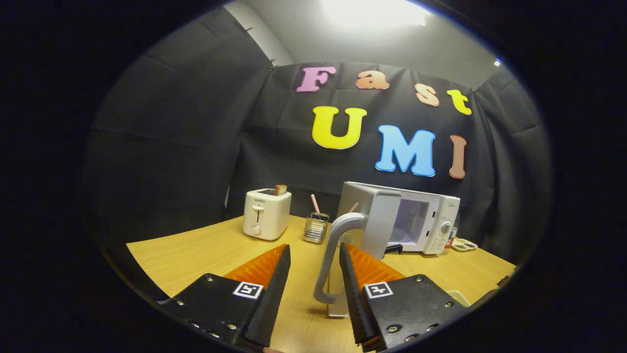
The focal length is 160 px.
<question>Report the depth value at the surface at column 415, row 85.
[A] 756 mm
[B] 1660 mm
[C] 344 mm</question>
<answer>[A] 756 mm</answer>
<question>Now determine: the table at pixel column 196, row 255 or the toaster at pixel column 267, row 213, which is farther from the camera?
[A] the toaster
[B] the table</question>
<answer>[A] the toaster</answer>
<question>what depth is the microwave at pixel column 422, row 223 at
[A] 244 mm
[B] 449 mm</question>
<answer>[B] 449 mm</answer>
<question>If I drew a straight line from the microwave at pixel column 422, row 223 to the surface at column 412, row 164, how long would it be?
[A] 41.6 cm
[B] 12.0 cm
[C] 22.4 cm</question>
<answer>[A] 41.6 cm</answer>
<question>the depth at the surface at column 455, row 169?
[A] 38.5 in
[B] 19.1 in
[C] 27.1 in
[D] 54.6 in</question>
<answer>[C] 27.1 in</answer>
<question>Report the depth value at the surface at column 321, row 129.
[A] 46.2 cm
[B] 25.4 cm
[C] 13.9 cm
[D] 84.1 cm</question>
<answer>[D] 84.1 cm</answer>
